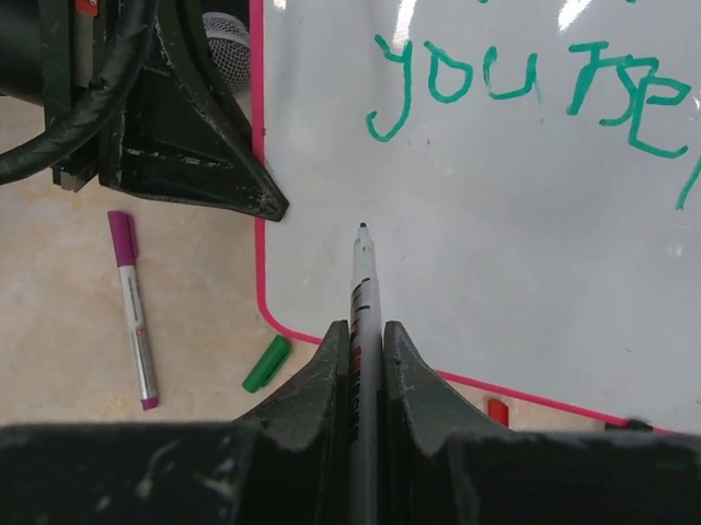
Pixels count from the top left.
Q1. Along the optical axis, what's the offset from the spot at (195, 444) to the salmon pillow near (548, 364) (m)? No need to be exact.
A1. salmon pillow not visible

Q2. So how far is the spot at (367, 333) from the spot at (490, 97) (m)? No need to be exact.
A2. 0.13

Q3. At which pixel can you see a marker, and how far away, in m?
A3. (363, 287), 0.16 m

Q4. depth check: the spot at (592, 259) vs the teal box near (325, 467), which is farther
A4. teal box not found

